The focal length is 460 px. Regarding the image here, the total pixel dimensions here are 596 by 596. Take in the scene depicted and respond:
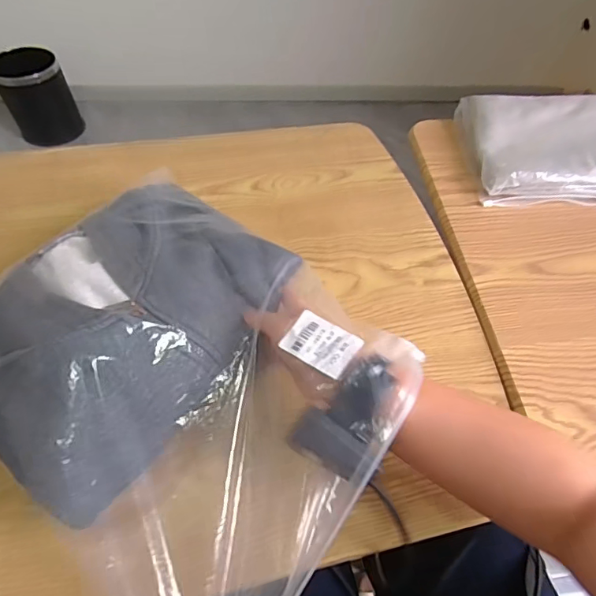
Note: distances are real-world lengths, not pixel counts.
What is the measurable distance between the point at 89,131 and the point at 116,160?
1625 millimetres

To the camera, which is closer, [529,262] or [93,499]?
[93,499]

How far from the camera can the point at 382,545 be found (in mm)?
373

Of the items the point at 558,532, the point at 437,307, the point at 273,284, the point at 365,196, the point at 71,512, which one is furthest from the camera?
the point at 365,196

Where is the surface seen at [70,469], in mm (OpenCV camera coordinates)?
(-160, 124, 354)

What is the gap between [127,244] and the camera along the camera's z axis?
0.462m

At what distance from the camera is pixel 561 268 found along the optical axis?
544 mm

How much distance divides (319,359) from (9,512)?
0.287 meters

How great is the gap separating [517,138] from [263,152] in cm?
36.9

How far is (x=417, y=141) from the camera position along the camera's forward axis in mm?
702

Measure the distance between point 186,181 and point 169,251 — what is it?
22.9 cm

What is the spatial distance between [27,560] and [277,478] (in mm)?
202

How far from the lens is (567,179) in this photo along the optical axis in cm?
58.6

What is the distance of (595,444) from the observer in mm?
416

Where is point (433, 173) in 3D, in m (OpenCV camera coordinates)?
(0.201, -0.179, 0.655)

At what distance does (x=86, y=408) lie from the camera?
0.374m

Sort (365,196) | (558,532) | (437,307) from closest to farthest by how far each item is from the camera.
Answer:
(558,532) → (437,307) → (365,196)

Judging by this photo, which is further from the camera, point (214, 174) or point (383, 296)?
point (214, 174)

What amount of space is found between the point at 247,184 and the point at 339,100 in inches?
83.87

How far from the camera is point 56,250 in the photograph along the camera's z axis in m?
0.462

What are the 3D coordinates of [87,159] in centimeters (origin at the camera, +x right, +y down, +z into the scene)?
(-29.0, -19.5, 69.8)

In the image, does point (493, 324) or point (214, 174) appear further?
point (214, 174)

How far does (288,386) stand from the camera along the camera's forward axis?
1.322ft
